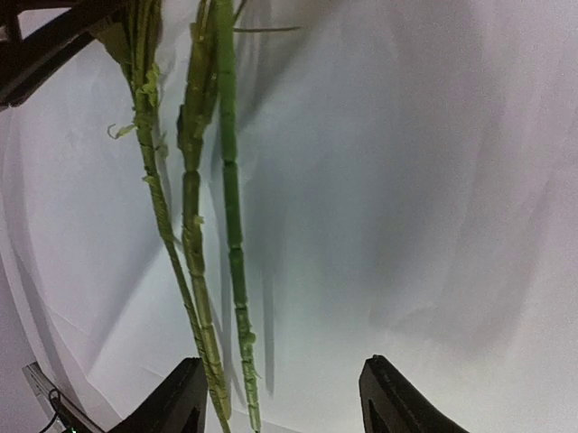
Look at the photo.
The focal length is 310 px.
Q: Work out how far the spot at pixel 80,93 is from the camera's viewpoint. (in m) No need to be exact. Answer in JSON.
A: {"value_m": 0.16}
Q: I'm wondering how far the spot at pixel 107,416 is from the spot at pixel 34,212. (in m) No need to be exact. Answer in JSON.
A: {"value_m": 0.25}
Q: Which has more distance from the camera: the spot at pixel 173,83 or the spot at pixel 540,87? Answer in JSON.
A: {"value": "spot at pixel 173,83"}
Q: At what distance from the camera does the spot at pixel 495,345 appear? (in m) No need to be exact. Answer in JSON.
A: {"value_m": 0.09}
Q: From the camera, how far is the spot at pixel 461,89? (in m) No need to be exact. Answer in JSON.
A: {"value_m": 0.08}
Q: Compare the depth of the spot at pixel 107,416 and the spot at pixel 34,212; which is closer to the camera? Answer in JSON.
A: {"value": "spot at pixel 34,212"}
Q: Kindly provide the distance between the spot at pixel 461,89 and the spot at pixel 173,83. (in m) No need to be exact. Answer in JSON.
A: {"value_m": 0.12}
